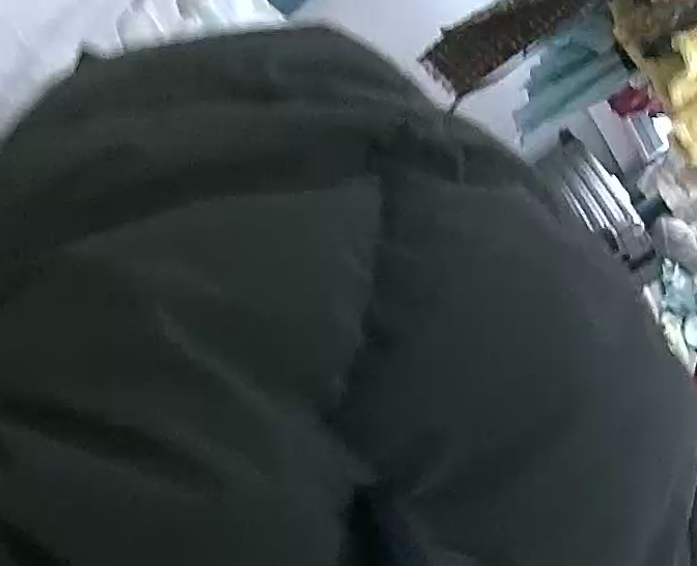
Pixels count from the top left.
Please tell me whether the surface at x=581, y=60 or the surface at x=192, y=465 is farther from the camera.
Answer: The surface at x=581, y=60.
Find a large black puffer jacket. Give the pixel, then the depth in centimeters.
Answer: x=256, y=288, 12 cm
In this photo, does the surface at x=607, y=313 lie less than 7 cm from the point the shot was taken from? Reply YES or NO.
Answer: NO.
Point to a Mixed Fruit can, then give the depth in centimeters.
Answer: Not found.
